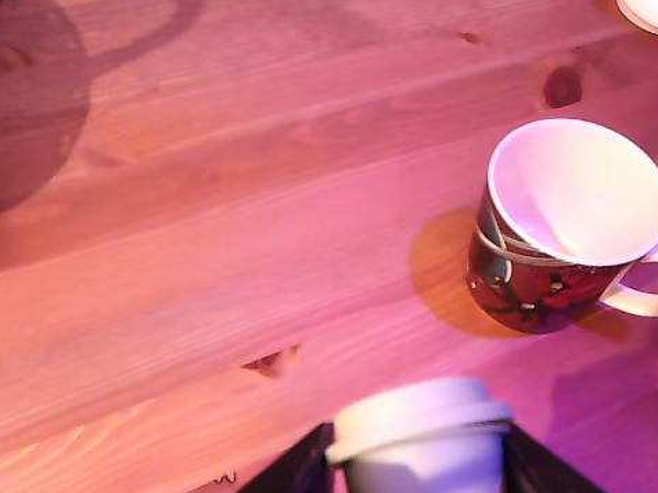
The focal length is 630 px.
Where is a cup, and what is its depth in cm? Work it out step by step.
Pixel: (575, 200)
Edges: (561, 120), (588, 306)
Span in the image = √((588 − 561)² + (306 − 120)²) = 188 px
True span ≈ 8.9 cm
Distance from the camera = focal length × true span / span in the image = 630 × 8.9 / 188 = 29.8 cm
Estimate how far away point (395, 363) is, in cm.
31.2
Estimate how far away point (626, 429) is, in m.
0.308
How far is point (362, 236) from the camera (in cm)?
34.7
